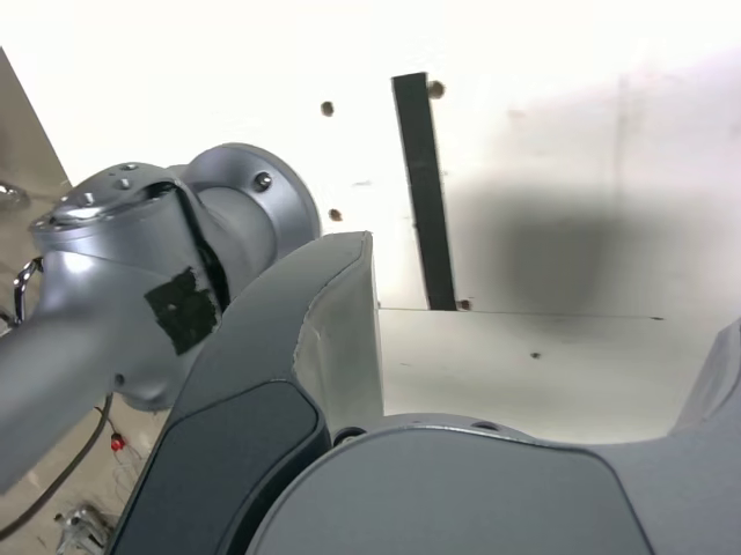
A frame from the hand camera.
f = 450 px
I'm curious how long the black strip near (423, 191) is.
14.8 cm.
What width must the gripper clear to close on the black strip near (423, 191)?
1.8 cm.
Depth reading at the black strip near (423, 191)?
26.9 cm.
